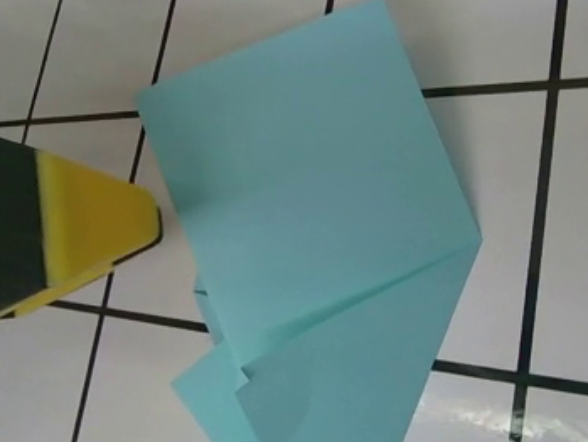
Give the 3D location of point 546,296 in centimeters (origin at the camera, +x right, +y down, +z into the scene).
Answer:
(8.1, 2.4, 20.9)

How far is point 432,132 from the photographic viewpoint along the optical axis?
0.232m

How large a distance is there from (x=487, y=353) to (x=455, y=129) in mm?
82

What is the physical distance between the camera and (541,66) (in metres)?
0.229

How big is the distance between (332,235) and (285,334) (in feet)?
0.125

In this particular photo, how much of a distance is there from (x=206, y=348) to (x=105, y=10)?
0.692 ft

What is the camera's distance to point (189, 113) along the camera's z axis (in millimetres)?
241

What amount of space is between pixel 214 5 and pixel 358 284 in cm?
17.6

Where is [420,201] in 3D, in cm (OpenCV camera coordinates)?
(4.4, -0.7, 22.9)

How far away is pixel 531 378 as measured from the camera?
0.672 ft

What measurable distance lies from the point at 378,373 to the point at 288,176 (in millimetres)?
75

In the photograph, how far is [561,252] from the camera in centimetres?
21.0

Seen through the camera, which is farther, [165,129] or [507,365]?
[165,129]

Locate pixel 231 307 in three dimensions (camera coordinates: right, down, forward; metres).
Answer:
(-0.022, 0.030, 0.234)

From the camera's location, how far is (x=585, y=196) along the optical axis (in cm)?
21.0

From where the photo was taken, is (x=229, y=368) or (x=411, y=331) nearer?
(x=411, y=331)

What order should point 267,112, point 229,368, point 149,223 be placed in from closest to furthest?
point 149,223 < point 267,112 < point 229,368

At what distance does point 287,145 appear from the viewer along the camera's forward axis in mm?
236

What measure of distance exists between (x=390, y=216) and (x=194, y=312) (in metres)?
0.105

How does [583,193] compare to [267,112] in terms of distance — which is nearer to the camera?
[583,193]

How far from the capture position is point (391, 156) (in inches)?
9.14

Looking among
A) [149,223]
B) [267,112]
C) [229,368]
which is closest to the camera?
[149,223]

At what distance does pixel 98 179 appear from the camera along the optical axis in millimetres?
191
